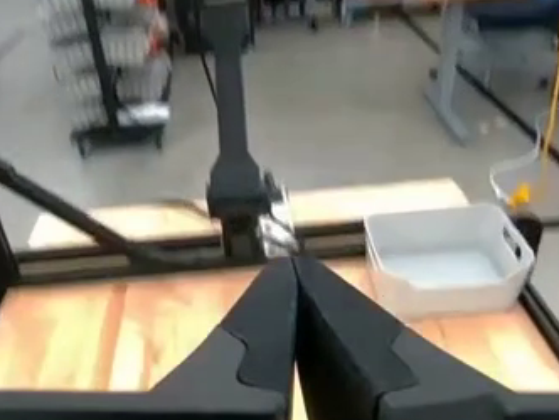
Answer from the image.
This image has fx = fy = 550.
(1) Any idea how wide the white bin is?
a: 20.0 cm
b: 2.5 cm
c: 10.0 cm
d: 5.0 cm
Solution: a
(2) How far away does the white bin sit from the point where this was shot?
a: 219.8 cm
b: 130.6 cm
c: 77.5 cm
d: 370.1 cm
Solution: c
